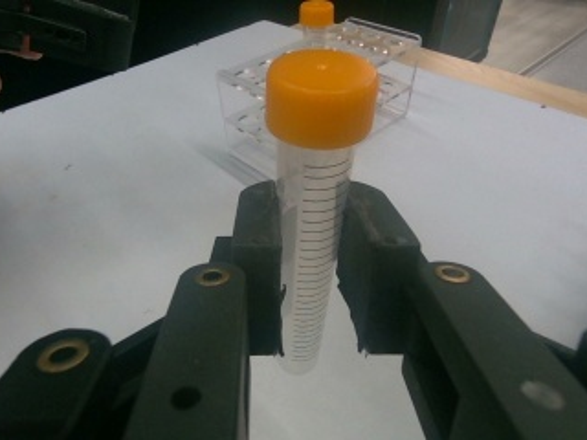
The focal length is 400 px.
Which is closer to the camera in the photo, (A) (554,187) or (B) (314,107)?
(B) (314,107)

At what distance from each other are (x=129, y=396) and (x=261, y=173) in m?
0.271

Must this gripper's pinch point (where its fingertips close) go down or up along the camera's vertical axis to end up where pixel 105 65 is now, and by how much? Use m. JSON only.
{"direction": "up", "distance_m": 0.078}

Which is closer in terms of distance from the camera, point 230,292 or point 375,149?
point 230,292

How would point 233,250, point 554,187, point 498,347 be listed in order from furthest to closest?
point 554,187, point 233,250, point 498,347

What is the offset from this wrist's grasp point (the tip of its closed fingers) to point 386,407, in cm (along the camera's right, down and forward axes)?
(3.9, 8.3, 7.9)

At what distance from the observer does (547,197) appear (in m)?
0.295

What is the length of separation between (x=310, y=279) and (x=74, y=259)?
0.226 metres

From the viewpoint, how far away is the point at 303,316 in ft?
0.346

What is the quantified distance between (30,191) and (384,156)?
0.293 m

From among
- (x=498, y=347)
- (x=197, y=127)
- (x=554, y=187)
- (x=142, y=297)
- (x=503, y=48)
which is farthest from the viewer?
(x=503, y=48)

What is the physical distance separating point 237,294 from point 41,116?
439mm

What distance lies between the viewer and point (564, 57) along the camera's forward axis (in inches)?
83.60

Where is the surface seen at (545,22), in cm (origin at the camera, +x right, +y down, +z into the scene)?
(155.9, -122.2, 250.4)

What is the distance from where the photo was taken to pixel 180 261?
260mm

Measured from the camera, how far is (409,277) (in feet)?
0.255

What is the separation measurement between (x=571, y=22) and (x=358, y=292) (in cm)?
318.8

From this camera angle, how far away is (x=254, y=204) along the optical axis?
9.1 cm

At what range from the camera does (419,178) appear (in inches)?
12.35

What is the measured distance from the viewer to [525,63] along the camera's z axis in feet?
6.852

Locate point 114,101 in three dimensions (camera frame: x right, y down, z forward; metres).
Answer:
(-0.193, -0.128, 0.422)

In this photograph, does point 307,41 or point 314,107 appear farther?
point 307,41

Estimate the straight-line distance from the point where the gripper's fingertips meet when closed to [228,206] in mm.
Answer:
193

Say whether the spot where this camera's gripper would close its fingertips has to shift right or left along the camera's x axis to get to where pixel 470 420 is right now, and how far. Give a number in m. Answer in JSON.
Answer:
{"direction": "right", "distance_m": 0.019}

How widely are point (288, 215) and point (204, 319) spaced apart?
0.108 ft

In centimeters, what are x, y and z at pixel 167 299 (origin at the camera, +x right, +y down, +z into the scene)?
(-7.6, 4.8, 23.9)

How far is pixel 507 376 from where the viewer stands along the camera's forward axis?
5.1 cm
